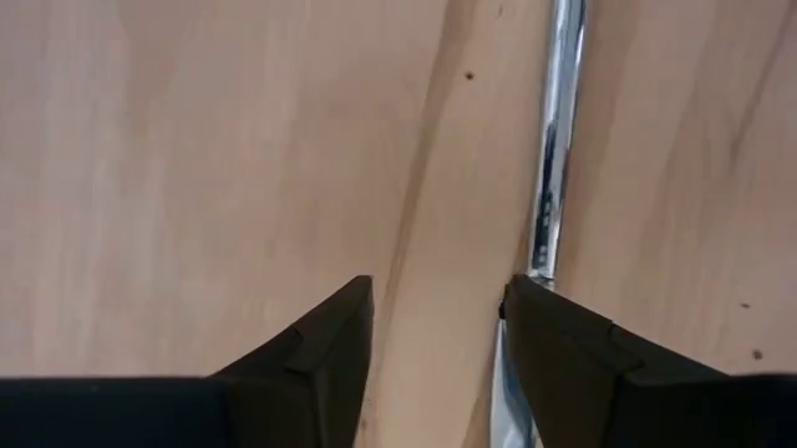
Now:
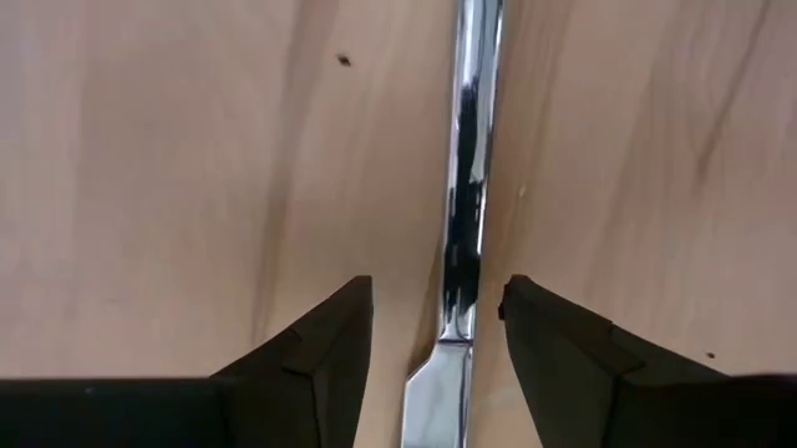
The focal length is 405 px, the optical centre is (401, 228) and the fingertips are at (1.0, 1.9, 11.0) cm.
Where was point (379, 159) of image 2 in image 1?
[488, 156]
